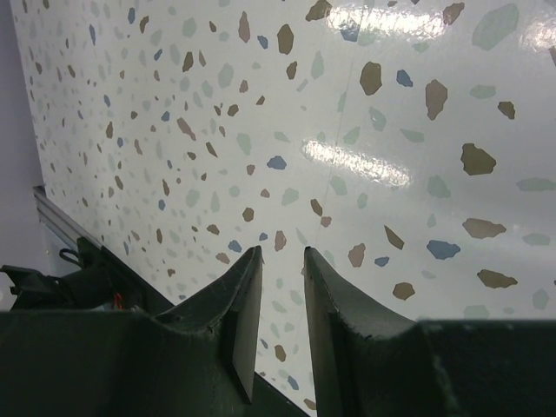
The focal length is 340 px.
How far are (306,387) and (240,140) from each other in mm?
236

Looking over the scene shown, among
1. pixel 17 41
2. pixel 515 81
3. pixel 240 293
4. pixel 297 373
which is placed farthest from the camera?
pixel 17 41

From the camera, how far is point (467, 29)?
0.170 m

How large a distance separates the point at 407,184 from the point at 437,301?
79mm

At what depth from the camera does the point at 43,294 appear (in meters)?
0.448

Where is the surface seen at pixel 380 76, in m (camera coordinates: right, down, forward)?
(0.057, -0.082, 0.203)

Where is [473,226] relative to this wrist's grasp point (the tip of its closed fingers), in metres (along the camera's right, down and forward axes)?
(0.108, -0.011, 0.044)

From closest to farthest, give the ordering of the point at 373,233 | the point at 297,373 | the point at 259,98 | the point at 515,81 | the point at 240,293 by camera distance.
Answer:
1. the point at 240,293
2. the point at 515,81
3. the point at 373,233
4. the point at 259,98
5. the point at 297,373

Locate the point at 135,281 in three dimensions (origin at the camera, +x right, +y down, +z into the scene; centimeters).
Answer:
(-21.3, 9.7, 48.6)

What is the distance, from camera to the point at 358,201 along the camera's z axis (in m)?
0.234

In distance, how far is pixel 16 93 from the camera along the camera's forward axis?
57.3cm

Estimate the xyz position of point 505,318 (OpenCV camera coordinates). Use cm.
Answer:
(12.7, 6.0, 19.5)

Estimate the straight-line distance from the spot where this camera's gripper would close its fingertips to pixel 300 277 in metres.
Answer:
0.144

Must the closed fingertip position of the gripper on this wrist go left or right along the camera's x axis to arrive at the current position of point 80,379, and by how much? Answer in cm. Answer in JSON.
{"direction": "left", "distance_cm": 1.7}

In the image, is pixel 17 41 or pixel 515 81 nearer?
pixel 515 81

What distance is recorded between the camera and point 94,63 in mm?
405

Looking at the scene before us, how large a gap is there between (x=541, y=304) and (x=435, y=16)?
0.537 feet

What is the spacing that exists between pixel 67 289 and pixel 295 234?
0.384 metres

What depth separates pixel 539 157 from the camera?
0.543 ft

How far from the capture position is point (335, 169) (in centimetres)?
23.9

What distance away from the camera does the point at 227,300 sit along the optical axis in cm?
8.8

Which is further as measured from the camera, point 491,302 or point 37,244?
point 37,244

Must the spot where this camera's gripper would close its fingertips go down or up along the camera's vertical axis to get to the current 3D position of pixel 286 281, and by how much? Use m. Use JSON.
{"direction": "down", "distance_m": 0.041}

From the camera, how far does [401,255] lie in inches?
8.88

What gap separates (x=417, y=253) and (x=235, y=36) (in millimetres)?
208

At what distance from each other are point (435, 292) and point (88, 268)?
0.501 m

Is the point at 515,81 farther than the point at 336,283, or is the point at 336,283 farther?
the point at 515,81
